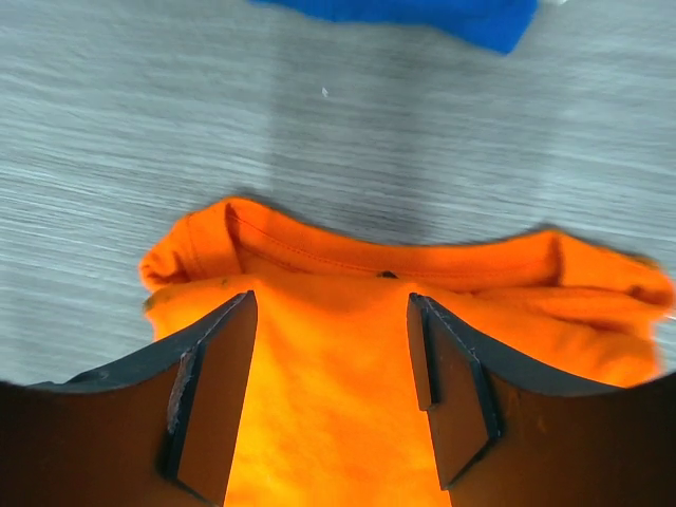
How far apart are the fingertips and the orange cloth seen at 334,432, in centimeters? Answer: Approx. 6.7 cm.
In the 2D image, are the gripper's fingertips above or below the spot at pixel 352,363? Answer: Above.
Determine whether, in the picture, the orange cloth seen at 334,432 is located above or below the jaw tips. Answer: Below.
